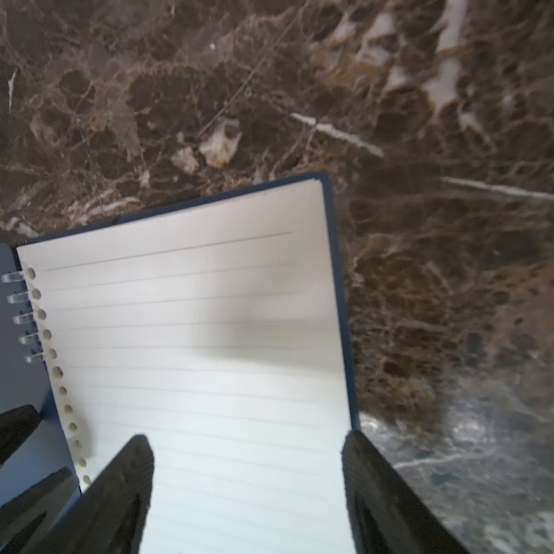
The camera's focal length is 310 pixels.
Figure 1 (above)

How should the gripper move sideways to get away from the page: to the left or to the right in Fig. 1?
right
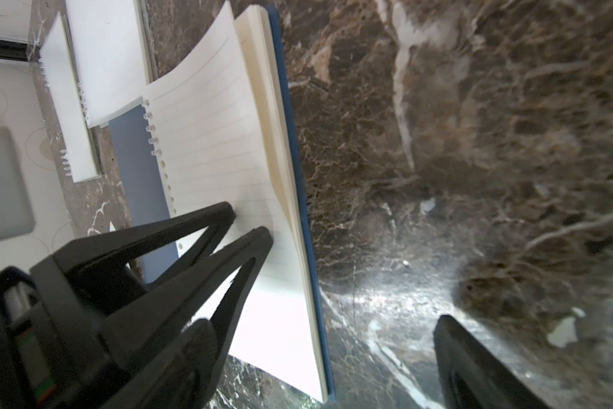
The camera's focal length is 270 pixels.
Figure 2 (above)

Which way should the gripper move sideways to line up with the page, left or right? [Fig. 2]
left
